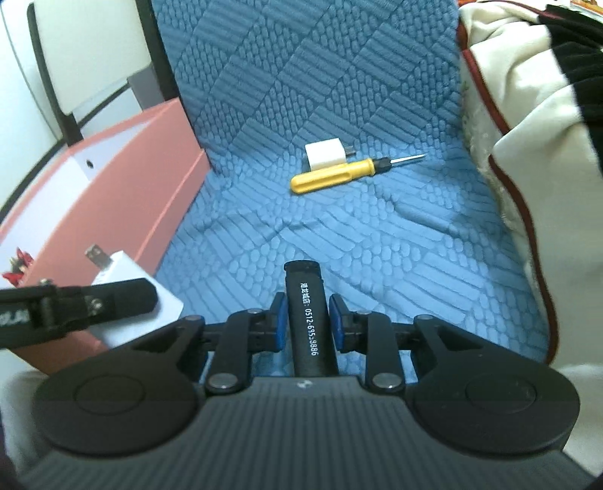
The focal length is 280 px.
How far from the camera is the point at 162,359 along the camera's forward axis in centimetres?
6.0

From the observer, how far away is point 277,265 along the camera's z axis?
0.252 m

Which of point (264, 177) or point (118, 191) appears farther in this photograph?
point (264, 177)

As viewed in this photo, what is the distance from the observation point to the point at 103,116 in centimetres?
63.1

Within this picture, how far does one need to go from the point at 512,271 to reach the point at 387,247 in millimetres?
118

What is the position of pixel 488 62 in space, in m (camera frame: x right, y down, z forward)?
(0.169, -0.160, 0.180)

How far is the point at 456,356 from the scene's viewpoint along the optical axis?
6.0 cm

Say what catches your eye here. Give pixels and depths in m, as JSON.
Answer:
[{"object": "black stick", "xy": [307, 320], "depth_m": 0.131}]

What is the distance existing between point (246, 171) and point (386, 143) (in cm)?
19.3

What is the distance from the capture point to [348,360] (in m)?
0.171

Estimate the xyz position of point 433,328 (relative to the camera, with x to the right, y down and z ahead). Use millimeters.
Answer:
(40, 29, 77)

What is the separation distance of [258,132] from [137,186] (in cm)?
17.4

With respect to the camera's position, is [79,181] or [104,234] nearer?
[104,234]

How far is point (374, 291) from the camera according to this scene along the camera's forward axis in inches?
8.30

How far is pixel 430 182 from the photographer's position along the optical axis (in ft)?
0.948

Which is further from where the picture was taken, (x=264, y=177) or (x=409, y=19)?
(x=264, y=177)

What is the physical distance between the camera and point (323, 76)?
0.971 ft

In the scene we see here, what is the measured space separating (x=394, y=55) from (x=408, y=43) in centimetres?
2.4
